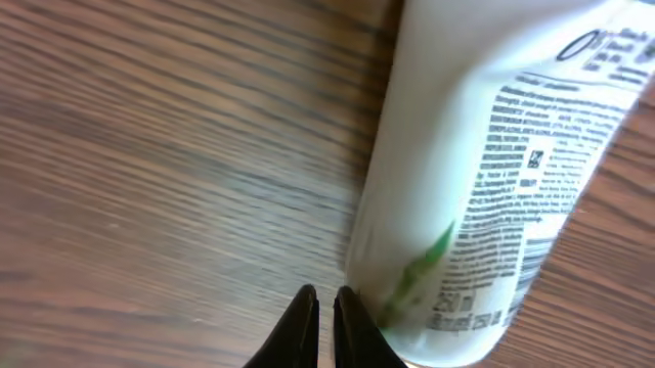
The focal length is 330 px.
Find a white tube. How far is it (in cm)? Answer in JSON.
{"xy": [481, 174], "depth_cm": 9.2}
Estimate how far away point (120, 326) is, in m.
0.171
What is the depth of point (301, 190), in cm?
12.3
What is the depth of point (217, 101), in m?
0.110
